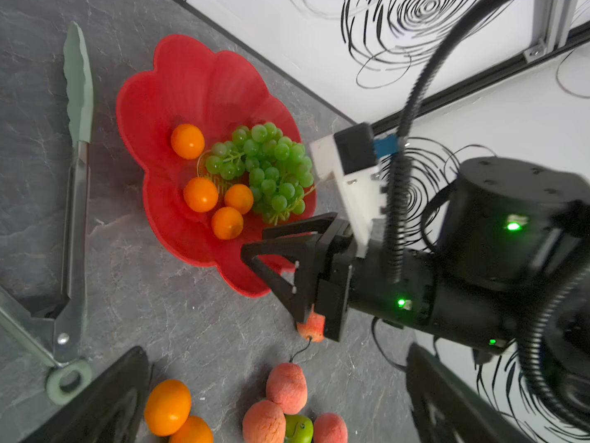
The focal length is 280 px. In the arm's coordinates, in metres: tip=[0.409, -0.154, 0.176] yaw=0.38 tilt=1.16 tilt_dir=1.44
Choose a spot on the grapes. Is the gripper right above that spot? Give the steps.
Grapes: pixel (267, 167)
Where the gripper would land: (94, 354)
Gap right in the image ~ 0.130 m
Gap up in the image ~ 0.188 m
Image right, in the arm's axes = (cos(yaw), sin(yaw)) = (cos(0.38), sin(0.38)) = (0.929, 0.371)
Image up, in the arm's axes = (-sin(yaw), cos(yaw)) = (-0.371, 0.929)
Move = gap right * image right + gap up * image up = 0.130 * (0.929, 0.371) + 0.188 * (-0.371, 0.929) = (0.051, 0.223) m
Target = tip + move = (0.409, -0.154) + (0.051, 0.223) = (0.460, 0.069) m
Length of the move = sqrt(0.051**2 + 0.223**2) = 0.229 m
Lined up (within 0.02 m)? 0.229 >= 0.02, so no
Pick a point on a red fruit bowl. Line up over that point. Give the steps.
Red fruit bowl: pixel (185, 72)
Where the gripper would land: (94, 354)
Gap right in the image ~ 0.008 m
Gap up in the image ~ 0.237 m
Image right, in the arm's axes = (cos(yaw), sin(yaw)) = (cos(0.38), sin(0.38)) = (0.929, 0.371)
Image up, in the arm's axes = (-sin(yaw), cos(yaw)) = (-0.371, 0.929)
Move = gap right * image right + gap up * image up = 0.008 * (0.929, 0.371) + 0.237 * (-0.371, 0.929) = (-0.080, 0.223) m
Target = tip + move = (0.409, -0.154) + (-0.080, 0.223) = (0.329, 0.069) m
Length of the move = sqrt((-0.080)**2 + 0.223**2) = 0.237 m
Lined up already (within 0.02 m)? 0.237 >= 0.02, so no
